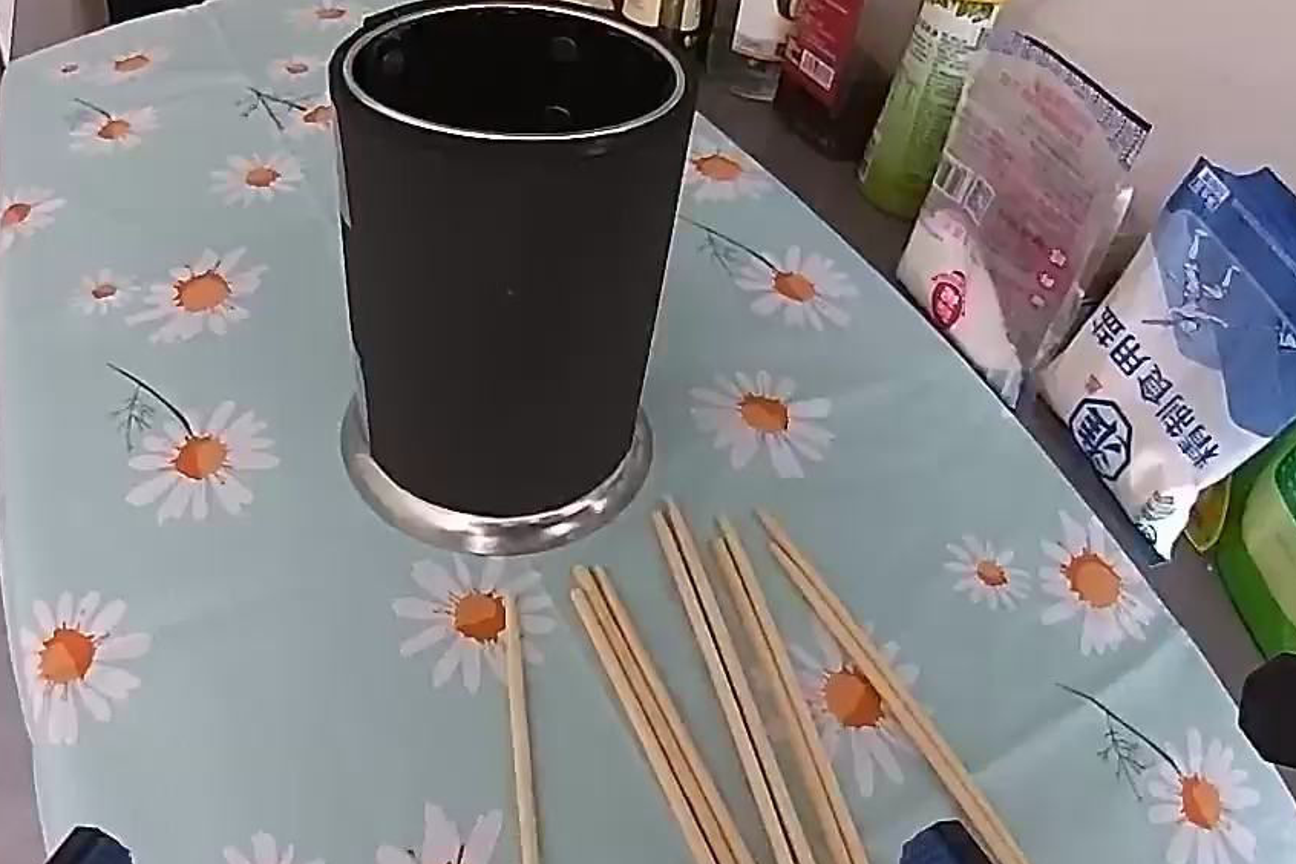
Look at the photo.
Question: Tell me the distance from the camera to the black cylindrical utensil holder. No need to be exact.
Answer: Approximately 217 mm.

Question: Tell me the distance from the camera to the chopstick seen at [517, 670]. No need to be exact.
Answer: Approximately 314 mm.

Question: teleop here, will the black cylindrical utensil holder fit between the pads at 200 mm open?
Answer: yes

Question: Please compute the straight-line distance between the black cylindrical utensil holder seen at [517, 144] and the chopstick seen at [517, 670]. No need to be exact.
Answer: Roughly 168 mm in a straight line.

